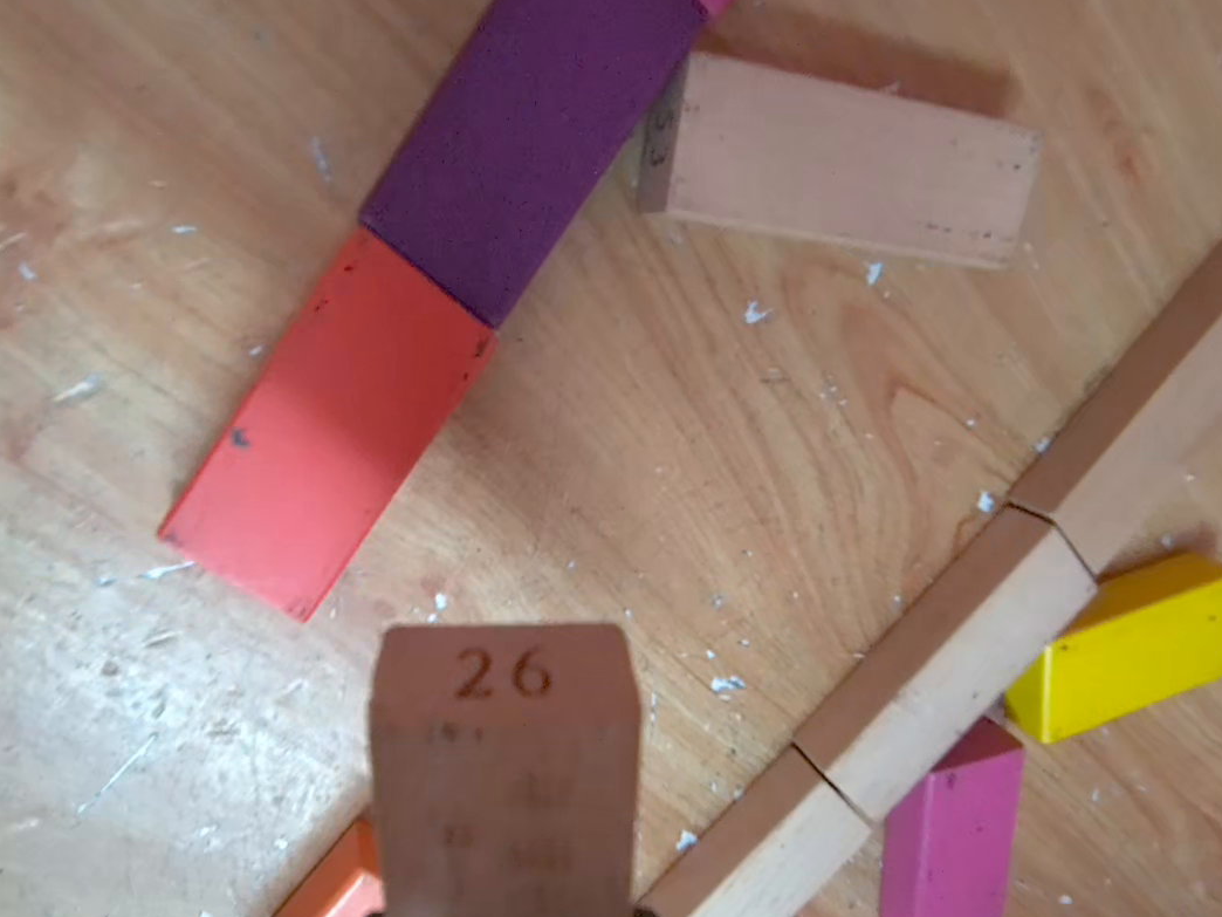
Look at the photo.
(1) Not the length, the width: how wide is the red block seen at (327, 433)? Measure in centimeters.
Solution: 2.9 centimeters
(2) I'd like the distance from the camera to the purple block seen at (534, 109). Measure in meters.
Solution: 0.128 meters
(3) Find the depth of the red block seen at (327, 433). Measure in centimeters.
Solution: 13.5 centimeters
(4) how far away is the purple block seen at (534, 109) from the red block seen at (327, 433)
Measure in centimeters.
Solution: 6.1 centimeters
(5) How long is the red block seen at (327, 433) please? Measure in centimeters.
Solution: 6.0 centimeters
